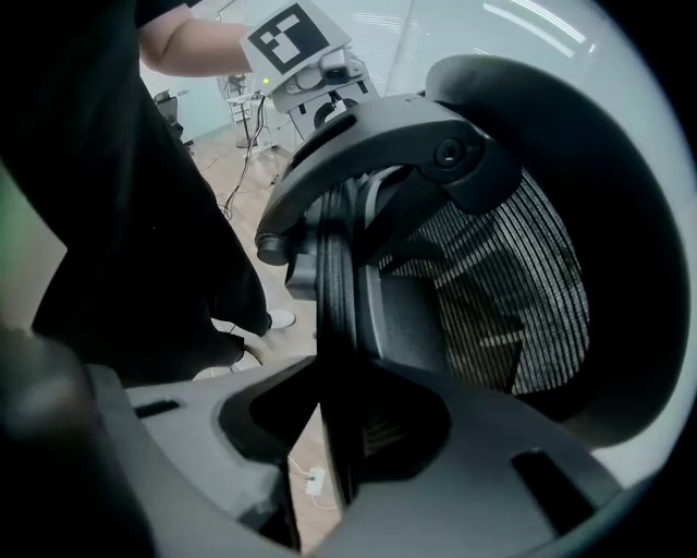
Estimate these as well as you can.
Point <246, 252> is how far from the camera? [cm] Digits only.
117.5
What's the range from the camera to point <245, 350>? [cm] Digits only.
92.0
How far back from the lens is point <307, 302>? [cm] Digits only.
111.0
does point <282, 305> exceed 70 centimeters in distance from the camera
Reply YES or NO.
YES.
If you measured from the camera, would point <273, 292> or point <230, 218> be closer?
point <273, 292>
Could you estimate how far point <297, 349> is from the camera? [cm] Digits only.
98.1
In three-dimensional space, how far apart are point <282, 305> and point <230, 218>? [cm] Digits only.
99.7
